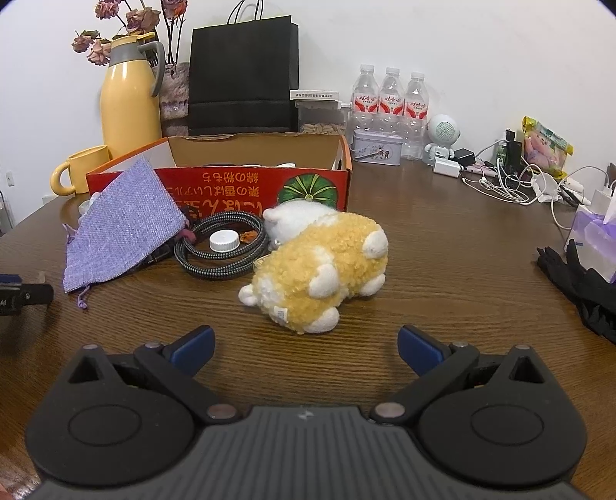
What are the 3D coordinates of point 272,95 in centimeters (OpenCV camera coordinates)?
(-7.6, -35.1, 54.9)

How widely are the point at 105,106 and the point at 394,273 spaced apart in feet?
2.05

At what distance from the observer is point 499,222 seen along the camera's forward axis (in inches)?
14.24

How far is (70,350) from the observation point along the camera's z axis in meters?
0.15

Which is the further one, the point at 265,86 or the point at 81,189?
the point at 265,86

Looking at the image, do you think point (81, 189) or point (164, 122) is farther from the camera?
point (164, 122)

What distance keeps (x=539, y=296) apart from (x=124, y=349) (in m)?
0.36

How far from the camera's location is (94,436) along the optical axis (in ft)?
0.12

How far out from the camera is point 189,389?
6.3 centimetres

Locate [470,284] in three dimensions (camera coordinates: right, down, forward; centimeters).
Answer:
(15.1, 2.5, 23.5)

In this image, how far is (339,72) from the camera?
0.60 m

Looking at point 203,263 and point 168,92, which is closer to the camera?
point 203,263

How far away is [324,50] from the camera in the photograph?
57.3 centimetres

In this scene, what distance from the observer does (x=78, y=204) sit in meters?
0.39

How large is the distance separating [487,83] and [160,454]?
859 mm

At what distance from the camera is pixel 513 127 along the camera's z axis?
22.96 inches

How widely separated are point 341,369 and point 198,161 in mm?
463

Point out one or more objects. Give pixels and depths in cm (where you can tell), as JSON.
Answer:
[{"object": "yellow-and-white plush toy", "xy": [320, 269], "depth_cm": 16.2}, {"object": "coiled braided cable", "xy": [221, 272]}]
